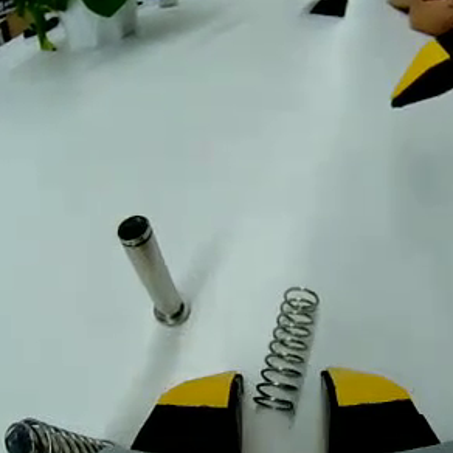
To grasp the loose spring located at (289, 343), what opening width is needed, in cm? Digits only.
1.8
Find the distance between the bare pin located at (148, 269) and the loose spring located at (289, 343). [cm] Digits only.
6.9
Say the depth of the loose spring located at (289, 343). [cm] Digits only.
13.8
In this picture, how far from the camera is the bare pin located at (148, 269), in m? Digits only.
0.112
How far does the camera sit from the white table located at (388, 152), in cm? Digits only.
23.9
